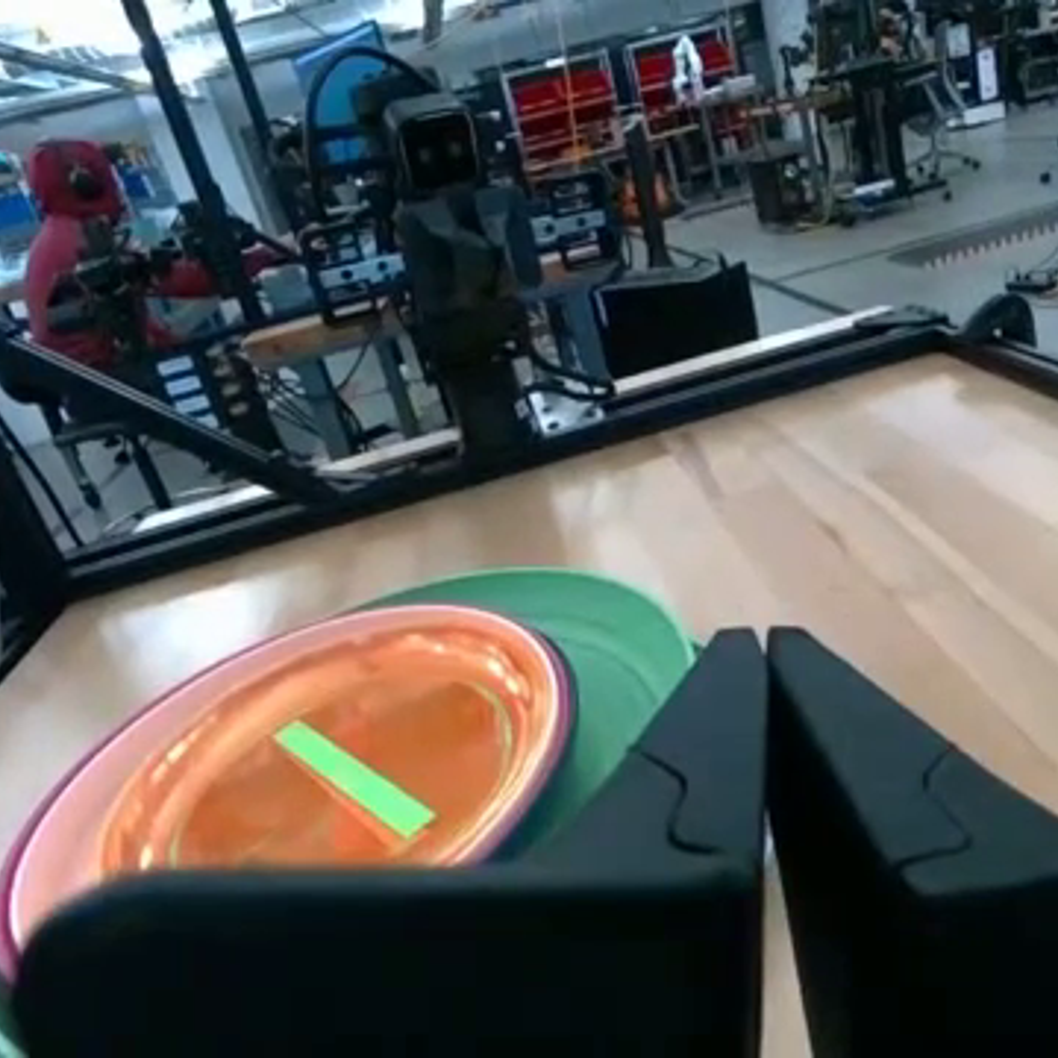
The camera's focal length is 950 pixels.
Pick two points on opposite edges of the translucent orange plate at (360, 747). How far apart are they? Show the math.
Physical span: about 18.2 cm
Opposite edges: (26, 836), (567, 697)
Span in pixels = sqrt((567 - 26)^2 + (836 - 697)^2) = 559 px
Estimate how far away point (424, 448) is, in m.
0.784
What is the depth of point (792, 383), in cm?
78.0
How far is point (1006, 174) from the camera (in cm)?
566.3
